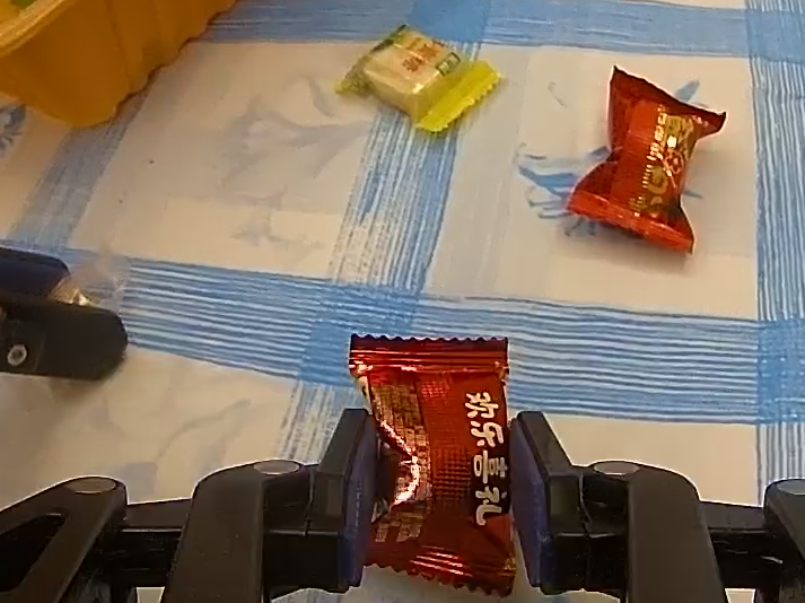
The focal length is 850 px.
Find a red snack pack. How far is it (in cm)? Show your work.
Location: (434, 393)
Edges: (426, 340), (436, 580)
Size in the image = √((436 − 426)² + (580 − 340)²) = 240 px
Actual size ≈ 4.2 cm
Distance = focal length × actual size / size in the image = 850 × 4.2 / 240 = 14.9 cm
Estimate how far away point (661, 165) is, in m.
0.208
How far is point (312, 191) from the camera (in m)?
0.239
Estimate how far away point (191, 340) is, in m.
0.212
